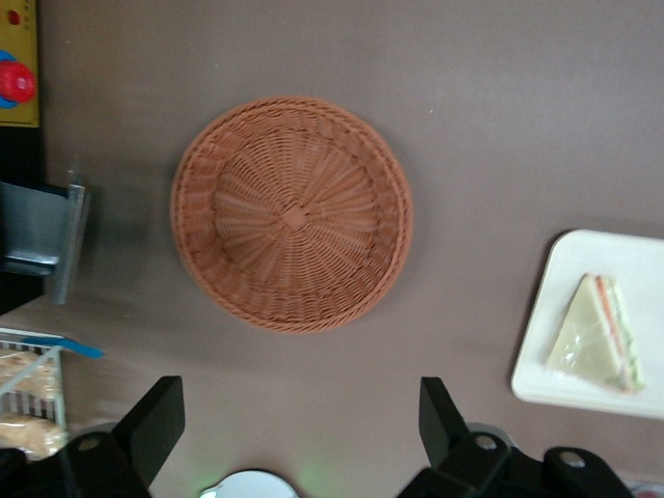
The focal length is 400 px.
- Say the depth of the spot at column 206, row 284.
- 20.5 inches
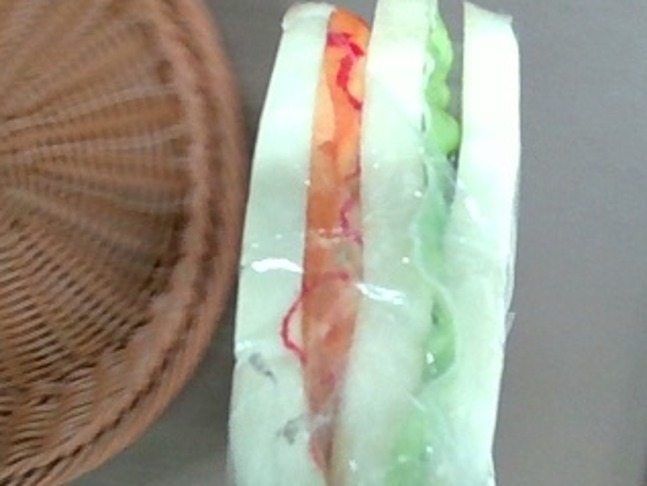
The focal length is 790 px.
- Say the depth of the spot at column 592, row 350.
- 13.8 inches
